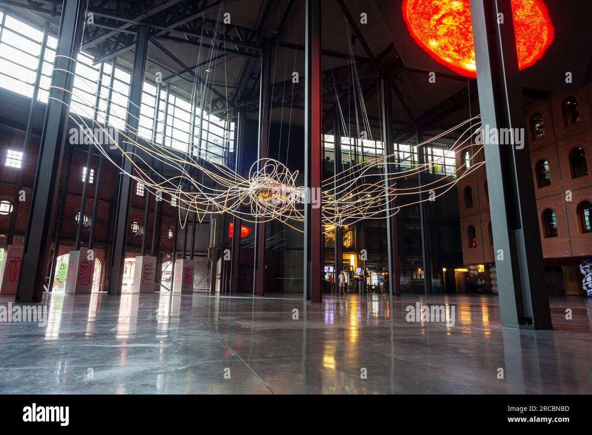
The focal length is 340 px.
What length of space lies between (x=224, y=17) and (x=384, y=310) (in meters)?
15.1

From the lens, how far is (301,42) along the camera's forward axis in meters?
17.6

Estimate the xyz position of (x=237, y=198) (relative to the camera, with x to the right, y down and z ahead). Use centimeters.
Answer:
(-394, -130, 2262)

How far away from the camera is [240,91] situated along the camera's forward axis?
2147 cm

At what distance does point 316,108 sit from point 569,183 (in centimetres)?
1669

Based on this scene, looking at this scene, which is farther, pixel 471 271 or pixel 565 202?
pixel 471 271

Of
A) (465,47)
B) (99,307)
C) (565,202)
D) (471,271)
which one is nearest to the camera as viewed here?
(99,307)

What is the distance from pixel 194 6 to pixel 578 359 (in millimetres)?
16867

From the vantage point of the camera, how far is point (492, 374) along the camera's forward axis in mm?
1732

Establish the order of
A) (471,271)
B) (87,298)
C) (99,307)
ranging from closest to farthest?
(99,307), (87,298), (471,271)

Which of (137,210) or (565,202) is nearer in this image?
(565,202)

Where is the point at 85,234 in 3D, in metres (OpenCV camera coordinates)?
(-12.22, 0.97, 19.52)

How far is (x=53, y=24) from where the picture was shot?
662 inches

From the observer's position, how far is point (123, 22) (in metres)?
14.8

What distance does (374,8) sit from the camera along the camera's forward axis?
15.2 meters

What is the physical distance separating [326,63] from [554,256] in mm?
16939

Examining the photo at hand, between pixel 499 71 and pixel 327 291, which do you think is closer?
pixel 499 71

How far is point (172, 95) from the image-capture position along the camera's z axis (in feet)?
72.2

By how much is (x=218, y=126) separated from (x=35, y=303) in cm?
1875

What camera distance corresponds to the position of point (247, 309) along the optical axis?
6.67 metres

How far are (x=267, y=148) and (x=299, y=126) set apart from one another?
1190 cm

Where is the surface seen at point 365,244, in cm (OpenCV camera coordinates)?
(536, 204, 2575)

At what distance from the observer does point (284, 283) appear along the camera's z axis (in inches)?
937
